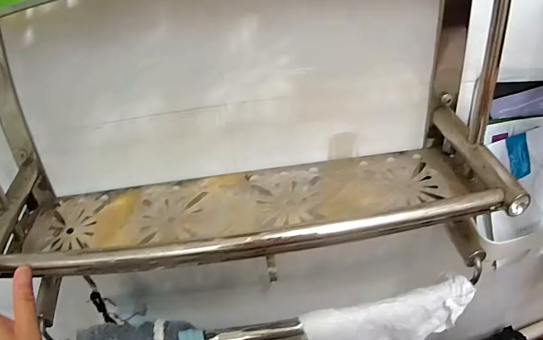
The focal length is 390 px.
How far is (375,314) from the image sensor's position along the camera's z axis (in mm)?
348

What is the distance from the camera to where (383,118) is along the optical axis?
38.0 centimetres

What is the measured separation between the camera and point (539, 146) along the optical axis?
367 mm

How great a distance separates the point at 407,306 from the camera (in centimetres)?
35.0

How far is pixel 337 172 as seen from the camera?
37.4cm

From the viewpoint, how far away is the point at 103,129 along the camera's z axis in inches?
14.14

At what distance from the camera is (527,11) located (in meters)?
0.32

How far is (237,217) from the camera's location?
337 mm

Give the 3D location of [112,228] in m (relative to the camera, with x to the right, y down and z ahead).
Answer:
(-0.151, 0.053, 0.341)

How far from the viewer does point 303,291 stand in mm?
552
